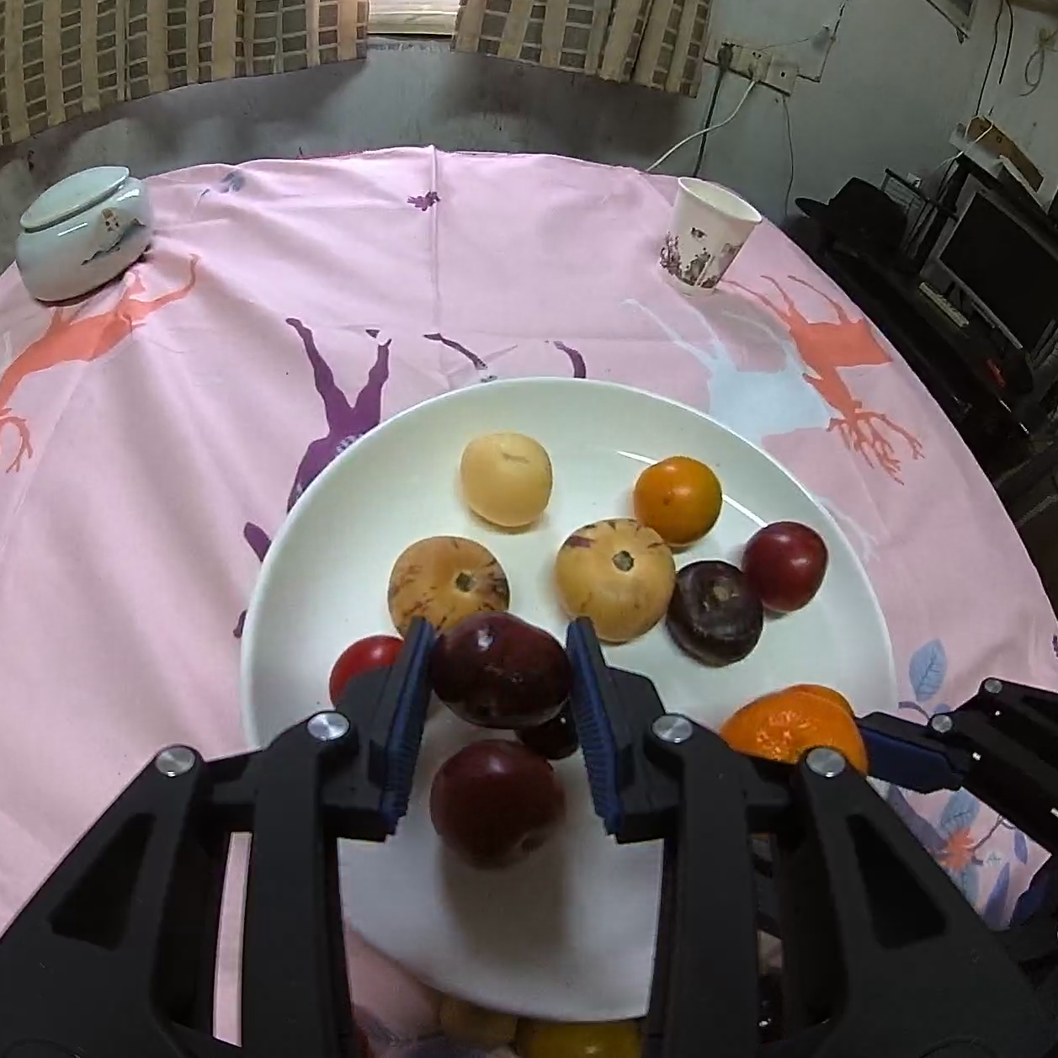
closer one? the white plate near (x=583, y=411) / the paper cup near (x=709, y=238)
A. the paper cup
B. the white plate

B. the white plate

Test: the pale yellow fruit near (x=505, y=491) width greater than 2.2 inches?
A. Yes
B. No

B. No

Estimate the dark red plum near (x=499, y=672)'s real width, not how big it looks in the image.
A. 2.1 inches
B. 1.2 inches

B. 1.2 inches

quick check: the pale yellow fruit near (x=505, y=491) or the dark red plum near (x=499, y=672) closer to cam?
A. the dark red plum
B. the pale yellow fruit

A. the dark red plum

